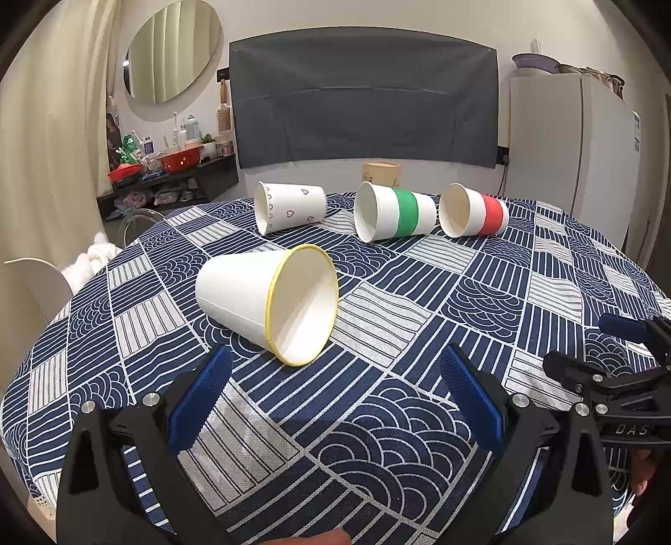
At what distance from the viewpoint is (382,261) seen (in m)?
0.274

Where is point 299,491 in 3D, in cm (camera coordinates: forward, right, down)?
(9.2, -1.7, 10.7)

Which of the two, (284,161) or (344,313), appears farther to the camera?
(284,161)

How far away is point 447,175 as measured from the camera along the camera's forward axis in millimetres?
1007

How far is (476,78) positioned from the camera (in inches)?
29.49

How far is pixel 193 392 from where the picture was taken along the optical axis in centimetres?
7.2

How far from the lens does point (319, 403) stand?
13.9cm

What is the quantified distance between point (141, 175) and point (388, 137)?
1070 mm

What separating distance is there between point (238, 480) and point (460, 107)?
124.7 centimetres

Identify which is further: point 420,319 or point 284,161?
point 284,161

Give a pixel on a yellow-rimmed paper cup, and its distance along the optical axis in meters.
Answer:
[269,302], 0.127 meters

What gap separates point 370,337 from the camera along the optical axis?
0.184 meters

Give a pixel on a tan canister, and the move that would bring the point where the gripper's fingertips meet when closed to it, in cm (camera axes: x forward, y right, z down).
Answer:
(381, 173), offset (19.4, 6.3, -16.8)

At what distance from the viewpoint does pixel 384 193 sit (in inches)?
11.11

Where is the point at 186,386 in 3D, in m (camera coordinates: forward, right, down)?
(0.073, -0.051, 0.039)

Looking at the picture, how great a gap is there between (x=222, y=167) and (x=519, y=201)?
3.264 ft

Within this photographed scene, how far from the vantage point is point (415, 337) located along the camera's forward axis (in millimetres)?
180

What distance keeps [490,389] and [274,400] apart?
0.119 meters

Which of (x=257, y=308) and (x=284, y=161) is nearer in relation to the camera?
(x=257, y=308)

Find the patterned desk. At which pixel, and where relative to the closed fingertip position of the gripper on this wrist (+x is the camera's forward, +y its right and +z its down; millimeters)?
(420,419), offset (-6, 49, 49)
